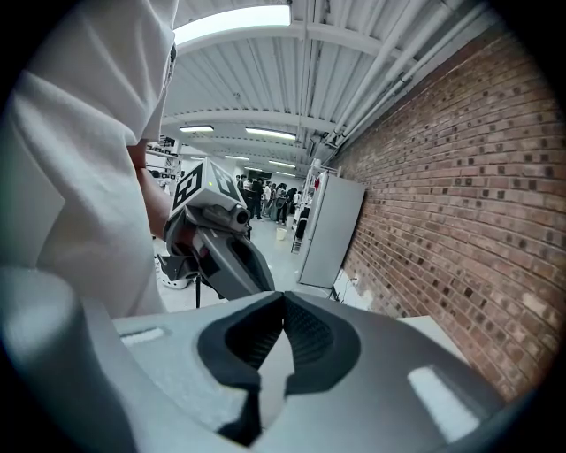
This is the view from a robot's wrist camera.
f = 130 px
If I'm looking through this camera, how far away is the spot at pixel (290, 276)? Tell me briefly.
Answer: In camera coordinates, the spot at pixel (290, 276) has a depth of 1.932 metres.
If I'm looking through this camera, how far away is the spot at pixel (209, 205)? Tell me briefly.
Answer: In camera coordinates, the spot at pixel (209, 205) has a depth of 0.136 metres.
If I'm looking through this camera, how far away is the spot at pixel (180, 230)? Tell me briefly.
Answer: In camera coordinates, the spot at pixel (180, 230) has a depth of 0.127 metres.
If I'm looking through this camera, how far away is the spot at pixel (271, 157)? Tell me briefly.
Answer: In camera coordinates, the spot at pixel (271, 157) has a depth of 4.275 metres.
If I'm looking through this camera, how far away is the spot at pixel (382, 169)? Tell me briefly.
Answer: In camera coordinates, the spot at pixel (382, 169) has a depth of 1.256 metres.
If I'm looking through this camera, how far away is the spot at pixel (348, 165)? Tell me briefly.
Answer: In camera coordinates, the spot at pixel (348, 165) has a depth of 2.354 metres.
